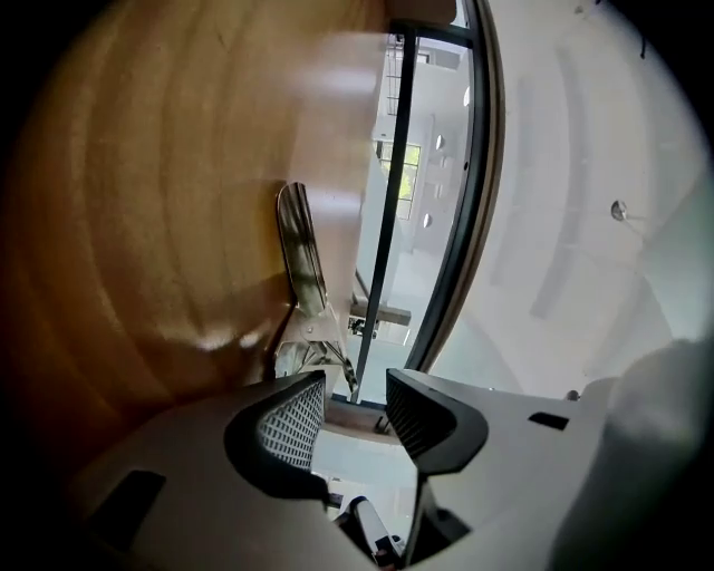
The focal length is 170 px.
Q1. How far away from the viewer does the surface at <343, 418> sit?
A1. Maybe 84 centimetres.

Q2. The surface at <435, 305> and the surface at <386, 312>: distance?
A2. It comes to 162 centimetres.

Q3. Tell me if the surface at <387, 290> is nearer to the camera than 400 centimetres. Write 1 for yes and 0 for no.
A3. 1

